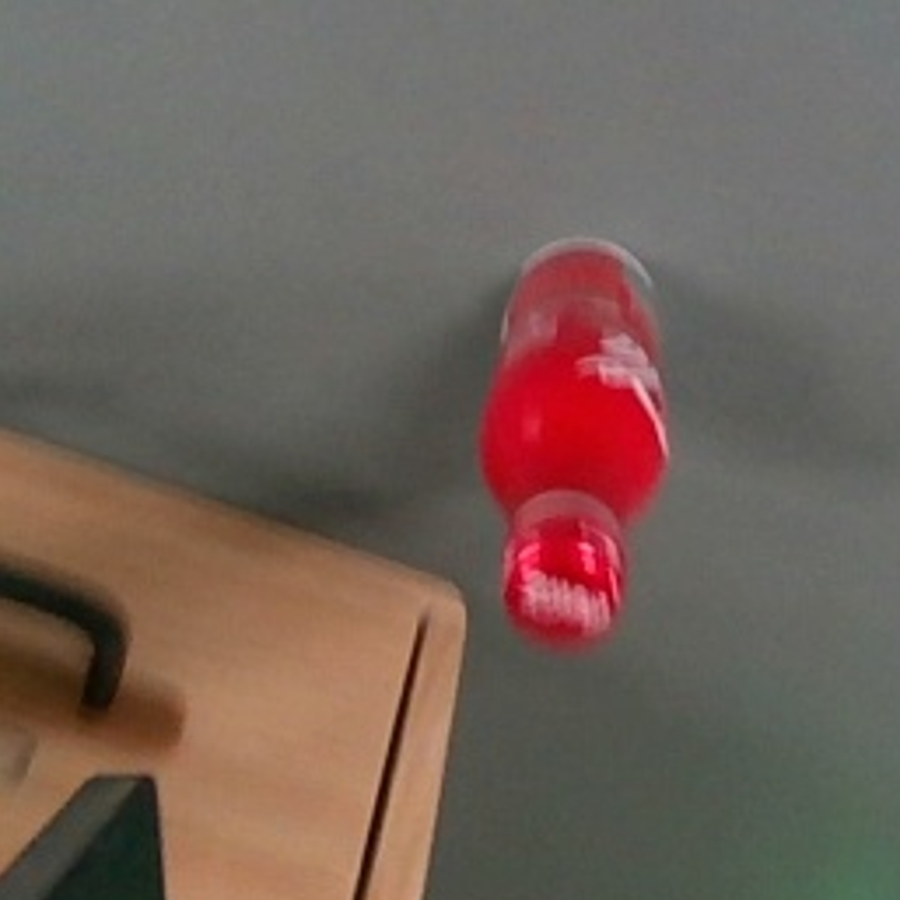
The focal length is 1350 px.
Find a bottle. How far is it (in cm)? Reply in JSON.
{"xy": [579, 404], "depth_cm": 34.9}
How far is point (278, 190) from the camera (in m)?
0.439
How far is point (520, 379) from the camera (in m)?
0.362
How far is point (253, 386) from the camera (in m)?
0.464
